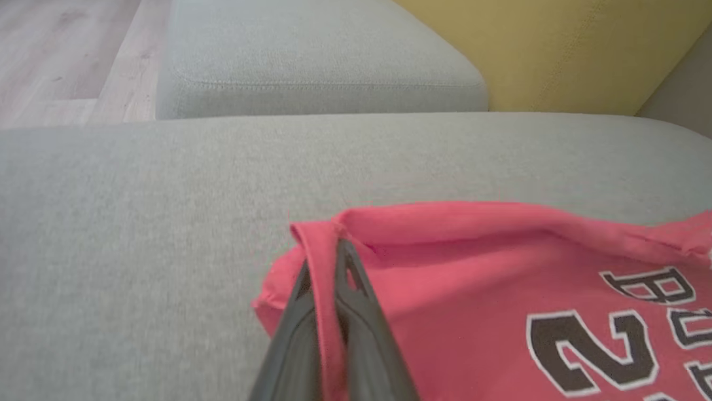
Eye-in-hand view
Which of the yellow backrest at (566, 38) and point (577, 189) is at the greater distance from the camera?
That would be the yellow backrest at (566, 38).
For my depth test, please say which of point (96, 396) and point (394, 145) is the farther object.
Farther: point (394, 145)
